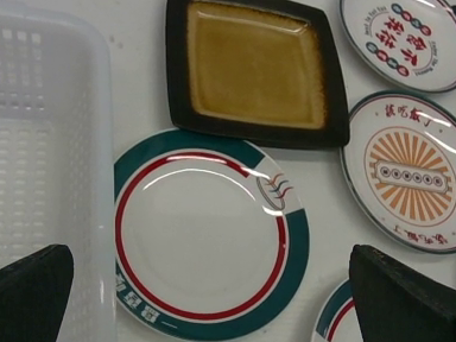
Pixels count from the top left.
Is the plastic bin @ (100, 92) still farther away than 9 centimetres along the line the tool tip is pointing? Yes.
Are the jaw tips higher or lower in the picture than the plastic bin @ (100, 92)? Lower.
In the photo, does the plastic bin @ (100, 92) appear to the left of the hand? Yes.
